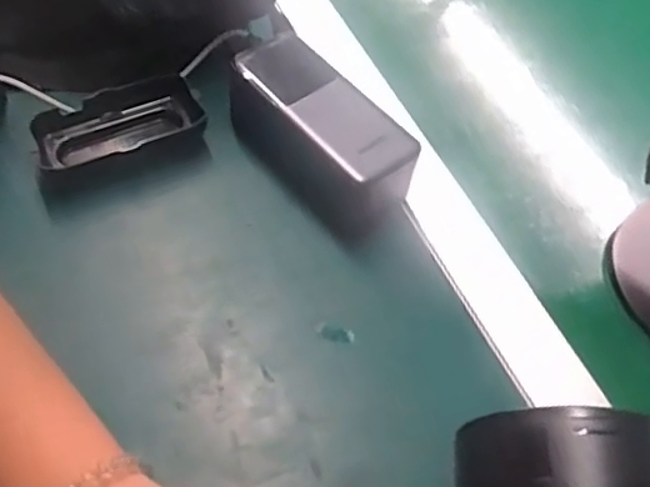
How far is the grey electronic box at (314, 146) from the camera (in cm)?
45.7
